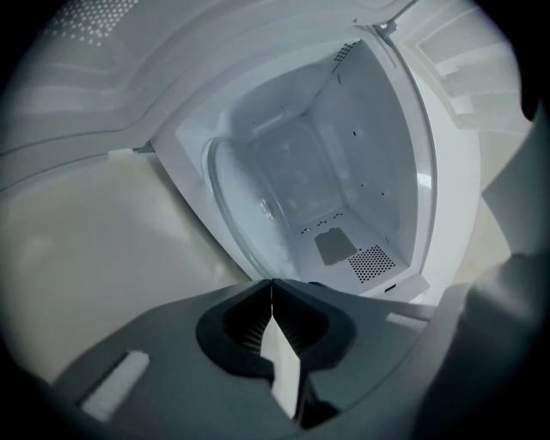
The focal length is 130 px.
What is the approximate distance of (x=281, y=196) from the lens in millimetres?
372

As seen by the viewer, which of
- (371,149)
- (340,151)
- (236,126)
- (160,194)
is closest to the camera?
(160,194)

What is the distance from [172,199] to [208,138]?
0.078m

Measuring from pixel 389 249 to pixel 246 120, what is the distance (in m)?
0.340

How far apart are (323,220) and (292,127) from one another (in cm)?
27.0

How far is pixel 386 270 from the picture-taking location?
0.160 metres

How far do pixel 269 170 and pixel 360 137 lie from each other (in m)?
0.233

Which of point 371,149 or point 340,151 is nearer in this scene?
point 371,149

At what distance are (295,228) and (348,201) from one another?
17.6cm

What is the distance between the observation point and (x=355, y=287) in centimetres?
17.1

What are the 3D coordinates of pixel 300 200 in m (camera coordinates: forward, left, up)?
(0.376, -0.079, 0.051)

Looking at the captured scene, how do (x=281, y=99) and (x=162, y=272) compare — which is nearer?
(x=162, y=272)

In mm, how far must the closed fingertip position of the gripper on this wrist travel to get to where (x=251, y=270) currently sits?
40

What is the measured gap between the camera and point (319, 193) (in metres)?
0.364

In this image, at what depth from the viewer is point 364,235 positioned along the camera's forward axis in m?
0.243

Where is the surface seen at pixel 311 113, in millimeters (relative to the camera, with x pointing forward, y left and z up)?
(236, -84, 231)

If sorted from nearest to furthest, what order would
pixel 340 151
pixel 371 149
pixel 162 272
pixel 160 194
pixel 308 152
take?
pixel 162 272, pixel 160 194, pixel 371 149, pixel 340 151, pixel 308 152

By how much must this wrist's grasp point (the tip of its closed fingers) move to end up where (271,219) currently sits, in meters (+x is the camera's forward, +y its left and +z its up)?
(0.138, 0.011, 0.051)

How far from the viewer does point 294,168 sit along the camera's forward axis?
1.110 ft

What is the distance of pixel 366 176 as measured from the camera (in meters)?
0.213

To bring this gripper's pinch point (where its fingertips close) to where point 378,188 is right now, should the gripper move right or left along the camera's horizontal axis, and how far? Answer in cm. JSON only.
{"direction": "right", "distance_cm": 17.7}

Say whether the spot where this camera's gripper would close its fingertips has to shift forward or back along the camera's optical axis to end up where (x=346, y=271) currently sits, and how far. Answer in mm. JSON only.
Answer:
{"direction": "forward", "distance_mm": 93}

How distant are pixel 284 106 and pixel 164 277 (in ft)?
1.028

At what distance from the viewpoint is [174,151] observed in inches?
3.33

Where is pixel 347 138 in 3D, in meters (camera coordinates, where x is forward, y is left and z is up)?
(0.203, -0.139, 0.149)

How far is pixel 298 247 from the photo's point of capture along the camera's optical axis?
325mm

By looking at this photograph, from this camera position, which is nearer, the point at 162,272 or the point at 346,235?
the point at 162,272
